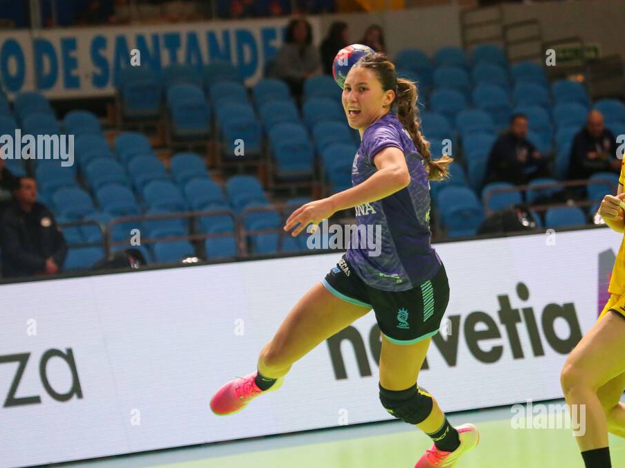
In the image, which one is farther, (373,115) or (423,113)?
(423,113)

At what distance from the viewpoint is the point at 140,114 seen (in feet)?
50.5

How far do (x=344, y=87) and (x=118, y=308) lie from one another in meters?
3.71

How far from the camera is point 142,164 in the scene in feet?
44.7

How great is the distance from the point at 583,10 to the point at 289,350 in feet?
45.4

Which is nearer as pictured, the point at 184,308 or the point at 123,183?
the point at 184,308

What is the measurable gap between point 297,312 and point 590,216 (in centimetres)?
862

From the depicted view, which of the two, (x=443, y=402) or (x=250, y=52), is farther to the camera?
(x=250, y=52)

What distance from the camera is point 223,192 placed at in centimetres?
1377

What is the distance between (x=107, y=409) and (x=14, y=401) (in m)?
0.66

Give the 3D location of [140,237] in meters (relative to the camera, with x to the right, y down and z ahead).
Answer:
(-1.81, 0.04, 12.40)

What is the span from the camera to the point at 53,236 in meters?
11.2

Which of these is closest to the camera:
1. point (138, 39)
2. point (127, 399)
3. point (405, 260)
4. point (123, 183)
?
point (405, 260)

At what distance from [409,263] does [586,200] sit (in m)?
8.67

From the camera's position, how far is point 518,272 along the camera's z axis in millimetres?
9936

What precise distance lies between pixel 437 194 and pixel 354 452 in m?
6.25

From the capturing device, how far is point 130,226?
1270 centimetres

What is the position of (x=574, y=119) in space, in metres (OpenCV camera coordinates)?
(3.52, -1.54, 15.78)

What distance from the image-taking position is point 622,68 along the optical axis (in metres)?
17.4

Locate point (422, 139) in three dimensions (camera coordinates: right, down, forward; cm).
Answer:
(54, -46, 577)

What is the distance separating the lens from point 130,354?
872 cm

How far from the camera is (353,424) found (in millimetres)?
9257

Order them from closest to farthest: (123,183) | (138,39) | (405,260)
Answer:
(405,260) → (123,183) → (138,39)
